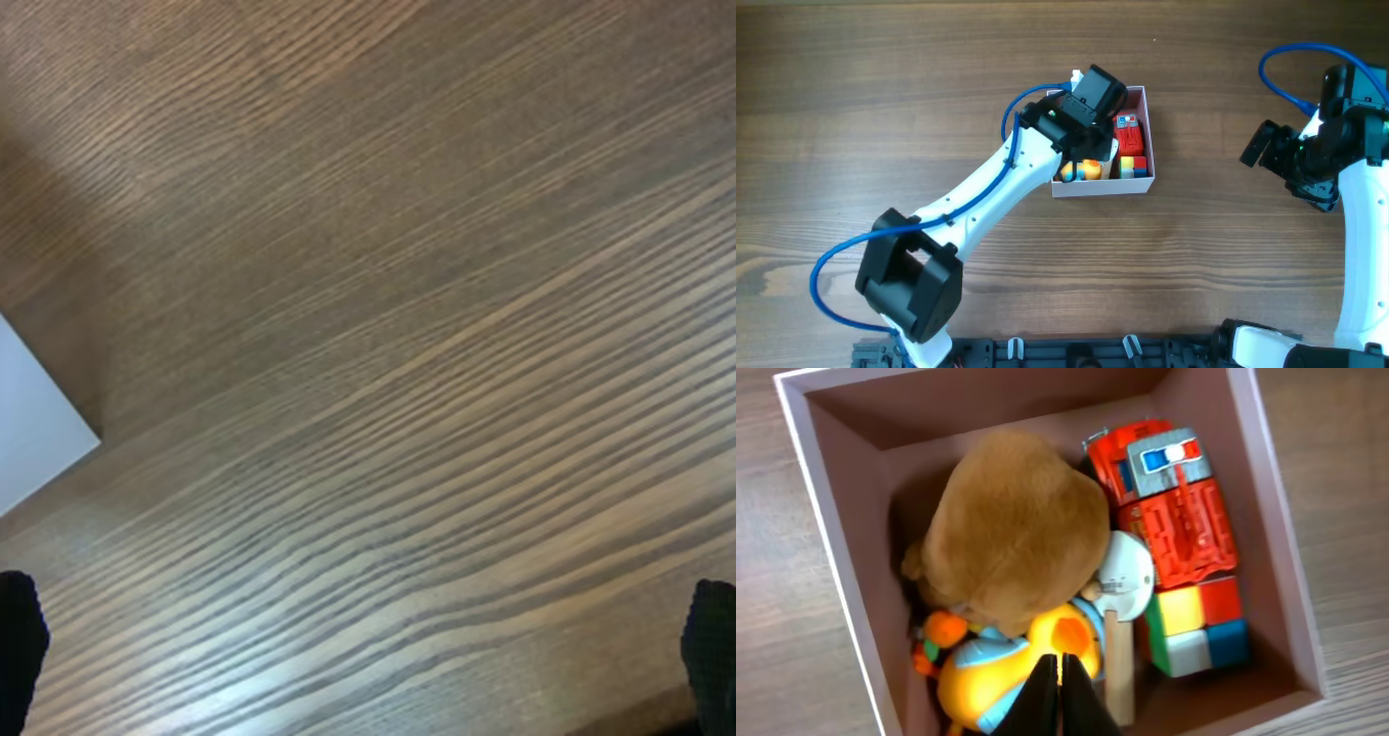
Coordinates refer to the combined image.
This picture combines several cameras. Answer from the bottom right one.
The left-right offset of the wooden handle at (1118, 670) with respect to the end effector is 0.031 m to the right.
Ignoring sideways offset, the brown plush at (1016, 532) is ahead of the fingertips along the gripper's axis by 0.070 m.
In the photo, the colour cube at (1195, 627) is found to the right of the gripper.
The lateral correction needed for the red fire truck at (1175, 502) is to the right.
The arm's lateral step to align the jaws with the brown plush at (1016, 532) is 0.020 m to the left.
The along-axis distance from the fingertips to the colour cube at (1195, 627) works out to 0.073 m.
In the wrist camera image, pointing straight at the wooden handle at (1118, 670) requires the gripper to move down.
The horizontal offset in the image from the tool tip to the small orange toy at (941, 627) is 0.063 m to the left.
